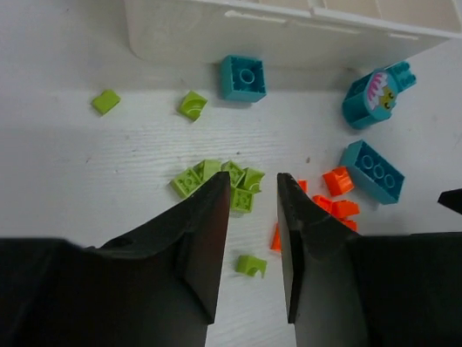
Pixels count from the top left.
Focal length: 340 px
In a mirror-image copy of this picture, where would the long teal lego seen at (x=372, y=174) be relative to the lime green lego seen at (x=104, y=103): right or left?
Left.

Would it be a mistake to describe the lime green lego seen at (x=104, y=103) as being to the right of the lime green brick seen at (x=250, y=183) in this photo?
Yes.

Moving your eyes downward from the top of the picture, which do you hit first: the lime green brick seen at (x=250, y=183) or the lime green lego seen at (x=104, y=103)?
The lime green lego.

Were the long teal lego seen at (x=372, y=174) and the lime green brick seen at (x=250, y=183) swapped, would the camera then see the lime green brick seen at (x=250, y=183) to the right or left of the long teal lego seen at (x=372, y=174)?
Right.

